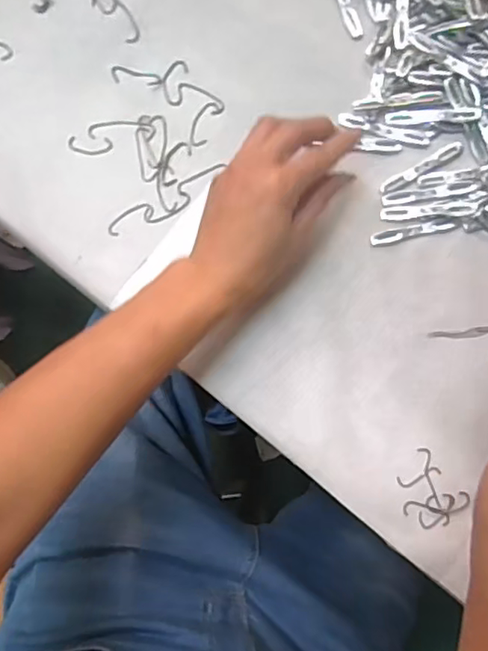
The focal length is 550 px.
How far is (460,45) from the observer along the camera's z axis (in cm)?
41.9

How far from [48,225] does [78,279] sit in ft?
0.158

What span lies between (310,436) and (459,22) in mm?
319

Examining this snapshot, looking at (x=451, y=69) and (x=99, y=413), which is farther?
(x=451, y=69)

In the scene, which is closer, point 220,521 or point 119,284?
point 119,284

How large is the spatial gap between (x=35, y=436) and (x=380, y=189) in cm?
29.6

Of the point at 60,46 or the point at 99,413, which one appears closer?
the point at 99,413

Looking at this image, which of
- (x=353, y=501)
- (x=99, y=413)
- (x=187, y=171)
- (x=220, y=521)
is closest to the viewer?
(x=99, y=413)

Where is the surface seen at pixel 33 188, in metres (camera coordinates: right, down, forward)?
(-0.158, -0.102, 0.433)

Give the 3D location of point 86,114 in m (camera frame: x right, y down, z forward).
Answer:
(-0.119, -0.159, 0.439)

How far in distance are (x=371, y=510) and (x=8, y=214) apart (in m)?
0.347

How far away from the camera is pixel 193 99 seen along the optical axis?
1.432ft

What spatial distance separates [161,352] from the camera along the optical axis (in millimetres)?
320

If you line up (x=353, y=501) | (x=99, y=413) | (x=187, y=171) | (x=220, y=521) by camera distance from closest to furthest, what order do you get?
(x=99, y=413) → (x=353, y=501) → (x=187, y=171) → (x=220, y=521)

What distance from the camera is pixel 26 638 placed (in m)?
0.395

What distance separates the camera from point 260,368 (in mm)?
403

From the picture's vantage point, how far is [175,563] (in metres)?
0.441

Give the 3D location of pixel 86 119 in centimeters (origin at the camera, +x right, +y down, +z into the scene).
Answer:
(-11.9, -15.6, 43.9)

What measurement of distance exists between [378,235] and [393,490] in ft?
0.621

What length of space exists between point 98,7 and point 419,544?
472mm

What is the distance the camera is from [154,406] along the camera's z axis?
20.96 inches

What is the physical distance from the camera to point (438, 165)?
0.417 meters

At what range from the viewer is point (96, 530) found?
43.9 cm
